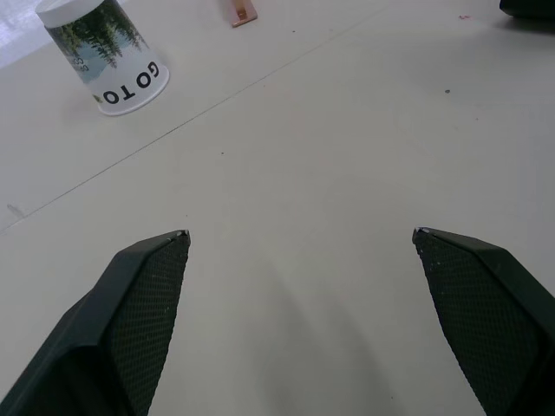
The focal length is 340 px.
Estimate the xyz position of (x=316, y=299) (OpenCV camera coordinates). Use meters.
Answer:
(0.018, 0.042, 0.156)

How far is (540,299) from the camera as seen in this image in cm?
6.2

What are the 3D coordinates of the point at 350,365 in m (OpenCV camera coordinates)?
(0.029, 0.062, 0.134)

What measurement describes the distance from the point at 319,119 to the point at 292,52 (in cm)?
10.4

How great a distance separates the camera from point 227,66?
326 mm

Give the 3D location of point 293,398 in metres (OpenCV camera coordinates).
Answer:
(0.007, 0.075, 0.134)

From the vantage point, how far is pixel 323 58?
282mm

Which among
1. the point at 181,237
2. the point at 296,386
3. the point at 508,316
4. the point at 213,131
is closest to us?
the point at 508,316

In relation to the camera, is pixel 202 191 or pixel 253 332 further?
pixel 202 191

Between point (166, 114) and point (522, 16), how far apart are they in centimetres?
28.5

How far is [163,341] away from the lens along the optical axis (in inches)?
3.08

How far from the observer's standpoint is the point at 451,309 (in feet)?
0.276

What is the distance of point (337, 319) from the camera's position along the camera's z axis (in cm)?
14.7

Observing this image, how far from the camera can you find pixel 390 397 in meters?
0.120

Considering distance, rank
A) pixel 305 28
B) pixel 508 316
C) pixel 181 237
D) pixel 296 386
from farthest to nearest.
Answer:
pixel 305 28 → pixel 296 386 → pixel 181 237 → pixel 508 316

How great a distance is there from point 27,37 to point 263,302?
2.323 feet

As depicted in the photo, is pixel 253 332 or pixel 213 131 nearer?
pixel 253 332

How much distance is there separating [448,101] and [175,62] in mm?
283

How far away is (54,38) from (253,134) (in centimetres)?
18.1

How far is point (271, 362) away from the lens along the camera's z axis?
0.145 m

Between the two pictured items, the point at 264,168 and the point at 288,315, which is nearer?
the point at 288,315

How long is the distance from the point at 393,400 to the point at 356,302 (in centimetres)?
4.0

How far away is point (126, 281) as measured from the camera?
67mm
